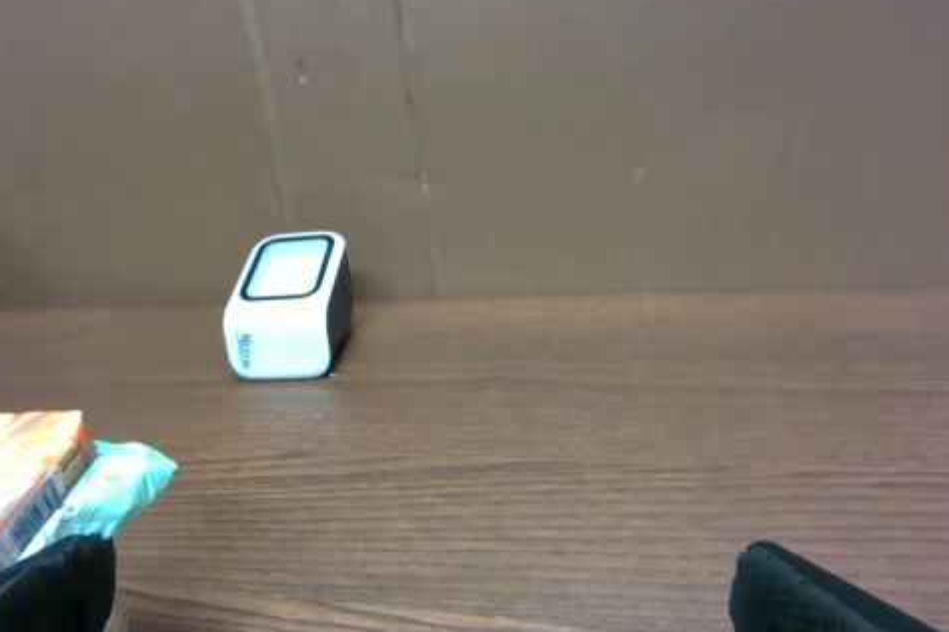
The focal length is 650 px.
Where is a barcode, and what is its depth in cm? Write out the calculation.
Location: (45, 505)
Edge pixels: (14, 541), (59, 485)
Apparent span = √((59 − 14)² + (541 − 485)²) = 72 px
Real span ≈ 2.5 cm
Distance = focal length × real span / apparent span = 650 × 2.5 / 72 = 22.6 cm
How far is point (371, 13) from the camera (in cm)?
55.4
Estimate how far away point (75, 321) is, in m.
0.734
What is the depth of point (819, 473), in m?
0.362
